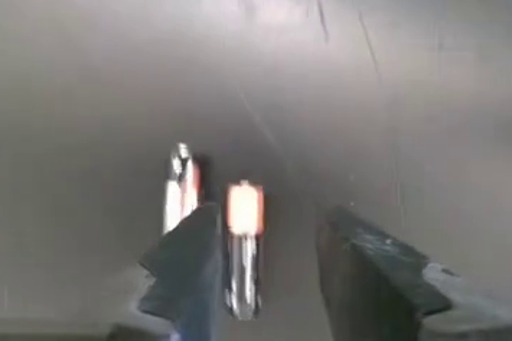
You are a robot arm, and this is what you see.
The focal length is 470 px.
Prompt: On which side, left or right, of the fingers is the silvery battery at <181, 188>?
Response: left

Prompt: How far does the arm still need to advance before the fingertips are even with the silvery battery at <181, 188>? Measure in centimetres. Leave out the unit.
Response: 7.2

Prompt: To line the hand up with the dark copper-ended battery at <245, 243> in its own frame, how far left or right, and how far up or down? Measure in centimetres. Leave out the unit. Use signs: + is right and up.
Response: 0.1, -4.6

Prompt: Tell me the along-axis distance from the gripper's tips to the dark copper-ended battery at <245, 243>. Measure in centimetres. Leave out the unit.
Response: 6.4

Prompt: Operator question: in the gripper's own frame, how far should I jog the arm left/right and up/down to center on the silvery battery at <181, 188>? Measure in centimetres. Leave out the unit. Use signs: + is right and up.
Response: -2.5, -2.6

